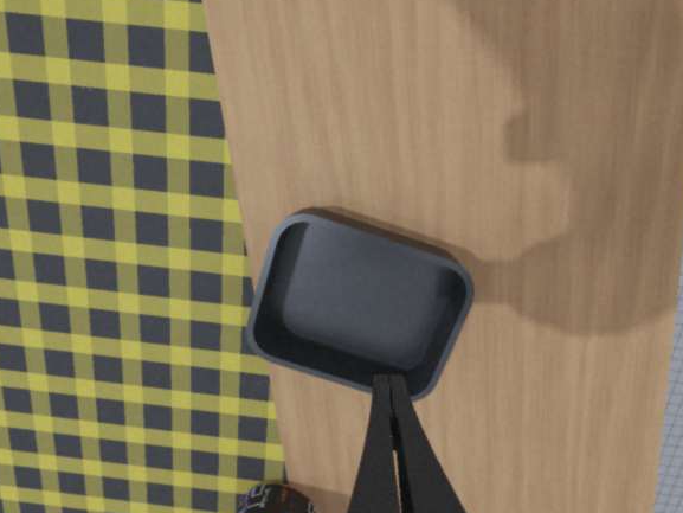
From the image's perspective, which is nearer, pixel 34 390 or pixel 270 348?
pixel 270 348

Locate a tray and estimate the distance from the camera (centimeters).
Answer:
(358,302), 26.3 centimeters

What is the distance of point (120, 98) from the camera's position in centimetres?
24.4

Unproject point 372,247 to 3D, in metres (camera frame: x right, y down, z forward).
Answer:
(0.021, -0.006, 0.252)

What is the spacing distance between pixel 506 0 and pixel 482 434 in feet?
0.97

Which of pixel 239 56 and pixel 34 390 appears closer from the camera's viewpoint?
pixel 239 56

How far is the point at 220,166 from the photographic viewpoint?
0.25 m

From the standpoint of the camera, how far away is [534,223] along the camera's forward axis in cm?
24.3

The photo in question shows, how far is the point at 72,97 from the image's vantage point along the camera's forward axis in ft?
0.81

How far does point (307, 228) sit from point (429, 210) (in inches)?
3.26

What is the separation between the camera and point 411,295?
10.18 inches

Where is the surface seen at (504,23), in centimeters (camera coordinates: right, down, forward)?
(9.6, -13.8, 21.7)

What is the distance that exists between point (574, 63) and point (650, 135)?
66mm

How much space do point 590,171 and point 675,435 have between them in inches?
50.00

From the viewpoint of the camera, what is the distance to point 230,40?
0.23m

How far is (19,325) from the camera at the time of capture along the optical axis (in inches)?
11.44

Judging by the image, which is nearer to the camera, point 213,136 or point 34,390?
point 213,136

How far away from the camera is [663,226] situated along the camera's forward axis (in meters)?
0.24
